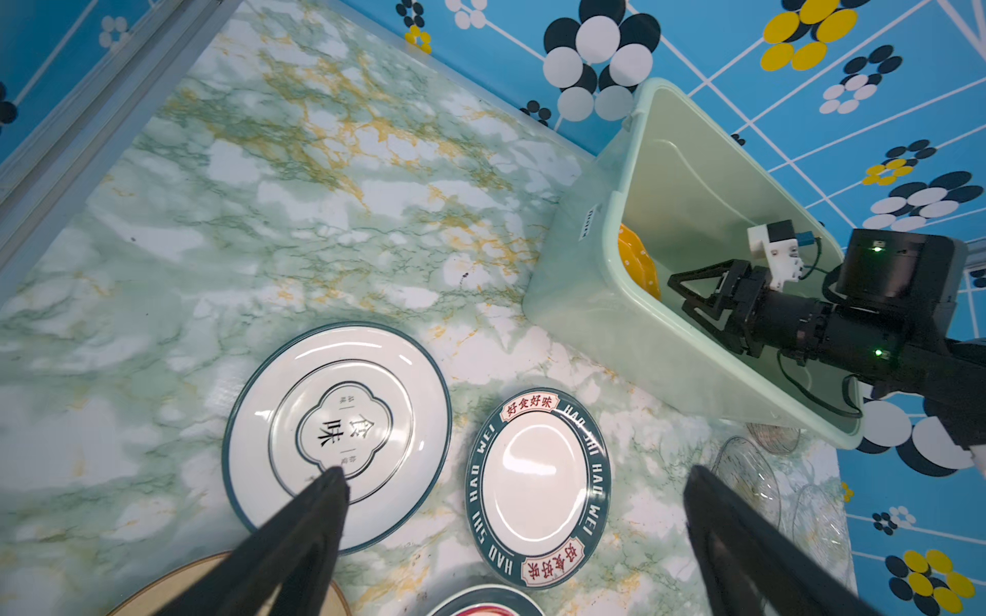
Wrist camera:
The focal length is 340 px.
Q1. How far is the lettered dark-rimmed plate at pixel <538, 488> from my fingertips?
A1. 33.5 cm

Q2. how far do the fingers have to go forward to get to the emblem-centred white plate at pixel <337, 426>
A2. 16.8 cm

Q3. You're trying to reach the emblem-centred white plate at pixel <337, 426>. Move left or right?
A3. left

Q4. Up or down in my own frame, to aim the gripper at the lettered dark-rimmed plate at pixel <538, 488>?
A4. down

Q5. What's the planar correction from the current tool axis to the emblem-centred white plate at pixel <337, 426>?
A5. 16.0 cm left / 16.2 cm down

